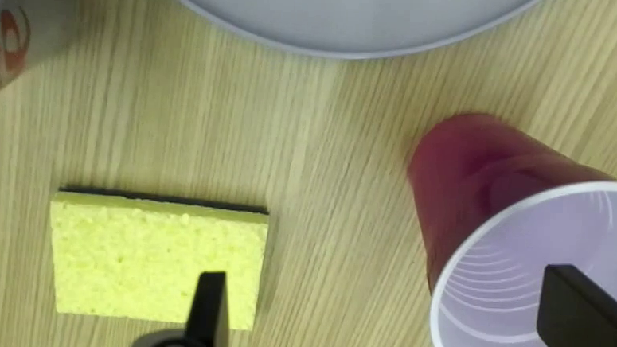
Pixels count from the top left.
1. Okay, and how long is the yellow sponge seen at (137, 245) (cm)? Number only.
10.9
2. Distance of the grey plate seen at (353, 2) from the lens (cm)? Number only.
25.7
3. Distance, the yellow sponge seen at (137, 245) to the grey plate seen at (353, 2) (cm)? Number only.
15.8
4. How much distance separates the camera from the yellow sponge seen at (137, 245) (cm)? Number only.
30.4
